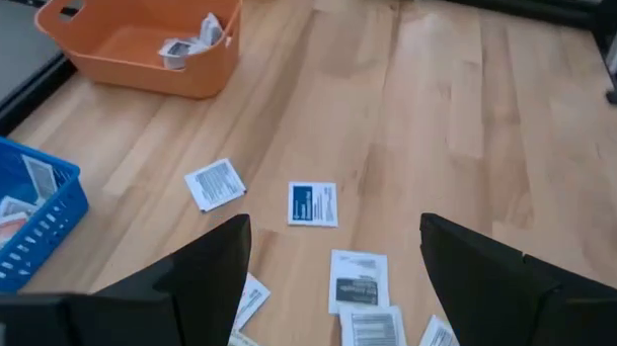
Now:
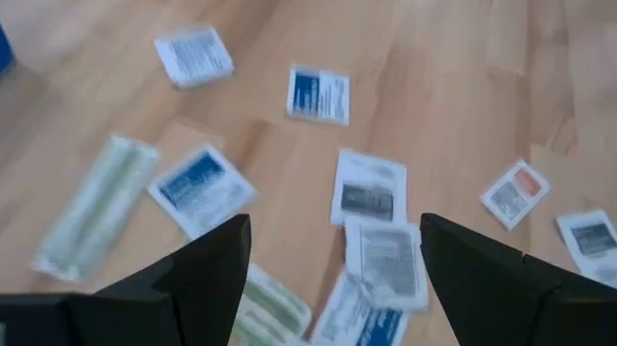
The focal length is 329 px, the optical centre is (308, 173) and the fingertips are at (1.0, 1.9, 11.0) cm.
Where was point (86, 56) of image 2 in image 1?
[136, 196]
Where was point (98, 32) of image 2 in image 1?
[144, 175]
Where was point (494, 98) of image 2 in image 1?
[458, 183]
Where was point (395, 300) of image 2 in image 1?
out of view
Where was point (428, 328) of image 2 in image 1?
out of view
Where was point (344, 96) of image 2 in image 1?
[333, 201]
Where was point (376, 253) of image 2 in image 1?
[366, 335]
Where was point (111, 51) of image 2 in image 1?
[154, 189]
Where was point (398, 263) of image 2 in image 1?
[384, 342]
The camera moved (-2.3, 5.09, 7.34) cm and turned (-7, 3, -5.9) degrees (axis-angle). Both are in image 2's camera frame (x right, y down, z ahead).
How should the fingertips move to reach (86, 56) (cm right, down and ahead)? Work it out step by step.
Match in image 1: (136, 196)
Lens distortion: small
With the camera's turn undone = (136, 196) rotated by (7, -3, 5.9) degrees = (114, 137)
Disparity in y = 137 - 56 = 81 px
Pixels from centre = 137 - 173 = -36 px
Depth = (focal length * move down - pixels from centre * move ahead) / disparity = (329 * 5.09 - (-36) * 7.34) / 81 = (1674.61 - (-264.24)) / 81 = 1938.85 / 81 = 23.9 cm
Right of the camera ≈ -16.4 cm
Down from the camera ≈ -8.7 cm
Offset = (right, down, depth) - fingertips = (-16.4, -8.7, 23.9) - (1.0, 1.9, 11.0) = (-17.4, -10.6, 12.9) cm
Would closing now pinch that exact spot? no
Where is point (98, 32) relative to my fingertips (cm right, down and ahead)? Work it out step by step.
Match in image 1: (144, 175)
Lens distortion: small
With the camera's turn undone = (144, 175) rotated by (7, -3, 5.9) degrees = (123, 116)
Disparity in y = 116 - 32 = 84 px
Pixels from centre = 116 - 173 = -57 px
Depth = (focal length * move down - pixels from centre * move ahead) / disparity = (329 * 5.09 - (-57) * 7.34) / 84 = (1674.61 - (-418.38)) / 84 = 2092.99 / 84 = 24.9 cm
Right of the camera ≈ -16.1 cm
Down from the camera ≈ -10.8 cm
Offset = (right, down, depth) - fingertips = (-16.1, -10.8, 24.9) - (1.0, 1.9, 11.0) = (-17.1, -12.7, 13.9) cm
Would closing now pinch that exact spot? no
